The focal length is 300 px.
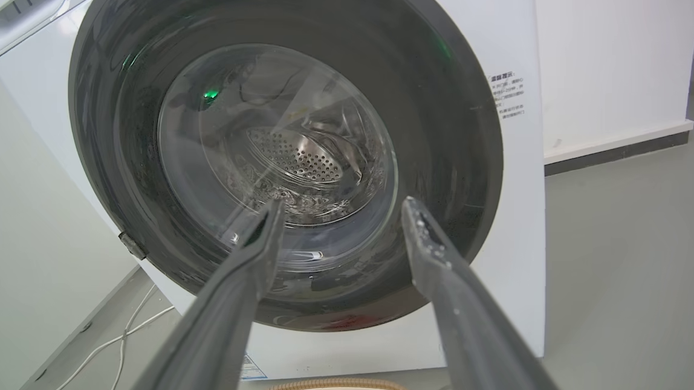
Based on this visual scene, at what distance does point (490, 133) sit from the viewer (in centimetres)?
26.3

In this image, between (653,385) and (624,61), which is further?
(624,61)

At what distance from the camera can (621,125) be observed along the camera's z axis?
770 mm

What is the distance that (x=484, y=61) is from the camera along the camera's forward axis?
0.890 feet

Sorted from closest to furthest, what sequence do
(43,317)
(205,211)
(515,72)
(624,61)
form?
(515,72), (205,211), (624,61), (43,317)

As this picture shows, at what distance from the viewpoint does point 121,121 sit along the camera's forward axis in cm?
33.0

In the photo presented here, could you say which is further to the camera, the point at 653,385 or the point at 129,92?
the point at 653,385

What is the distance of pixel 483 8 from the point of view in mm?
251

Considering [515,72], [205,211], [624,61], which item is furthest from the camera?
[624,61]

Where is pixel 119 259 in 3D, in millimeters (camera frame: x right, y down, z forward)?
(-915, 262, 1160)

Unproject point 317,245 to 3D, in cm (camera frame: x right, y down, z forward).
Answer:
(-4.4, 7.5, 44.0)

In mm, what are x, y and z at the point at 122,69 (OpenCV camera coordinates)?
(-235, -131, 299)

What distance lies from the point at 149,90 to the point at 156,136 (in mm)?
58

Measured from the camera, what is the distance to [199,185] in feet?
1.34

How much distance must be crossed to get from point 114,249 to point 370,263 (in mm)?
1225

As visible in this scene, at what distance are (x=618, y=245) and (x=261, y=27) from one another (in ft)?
2.68

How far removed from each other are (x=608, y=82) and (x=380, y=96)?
77.2 cm

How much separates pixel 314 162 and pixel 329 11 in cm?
19.2

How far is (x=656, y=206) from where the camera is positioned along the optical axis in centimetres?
68.4

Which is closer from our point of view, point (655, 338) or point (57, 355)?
point (655, 338)

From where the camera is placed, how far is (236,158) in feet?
1.34

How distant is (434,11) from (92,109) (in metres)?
0.37

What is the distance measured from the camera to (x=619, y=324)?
526 millimetres
